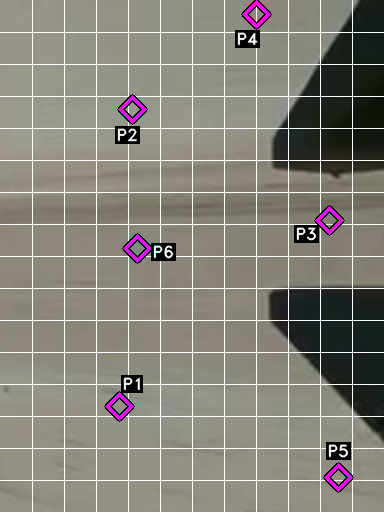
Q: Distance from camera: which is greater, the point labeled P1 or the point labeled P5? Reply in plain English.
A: Out of the point labeled P1 and the point labeled P5, the one further from the camera is the point labeled P1.
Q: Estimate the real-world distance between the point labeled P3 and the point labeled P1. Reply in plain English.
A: The direct distance between the point labeled P3 and the point labeled P1 works out to 5.6 cm.
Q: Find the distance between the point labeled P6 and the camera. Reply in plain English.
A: The point labeled P6 lies at roughly 16.5 cm from the camera.
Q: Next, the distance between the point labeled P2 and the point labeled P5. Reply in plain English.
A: In the real scene, the point labeled P2 and the point labeled P5 are separated by 7.9 cm, point to point.
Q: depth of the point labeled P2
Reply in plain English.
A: The picture puts the point labeled P2 at a depth of 16.6 cm.
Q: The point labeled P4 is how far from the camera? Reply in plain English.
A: Measured from the camera, the point labeled P4 is 15.4 cm away.
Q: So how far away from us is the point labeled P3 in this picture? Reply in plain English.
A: The estimated depth of the point labeled P3 from the camera is 14.6 cm.
